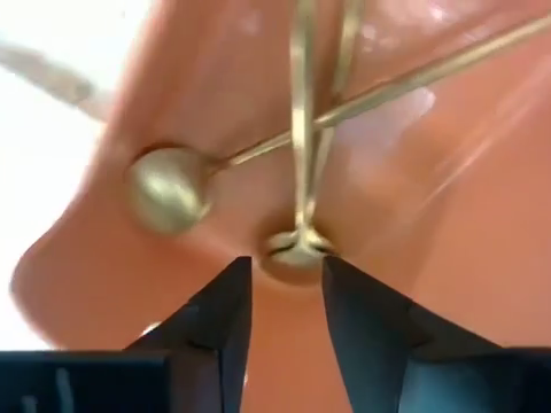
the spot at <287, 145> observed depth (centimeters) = 15.7
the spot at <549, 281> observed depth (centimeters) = 11.1
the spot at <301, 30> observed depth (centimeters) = 13.0
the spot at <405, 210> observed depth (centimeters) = 16.9
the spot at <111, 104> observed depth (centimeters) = 15.1
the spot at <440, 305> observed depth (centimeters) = 13.8
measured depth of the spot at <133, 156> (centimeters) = 16.0
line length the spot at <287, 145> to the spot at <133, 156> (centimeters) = 6.7
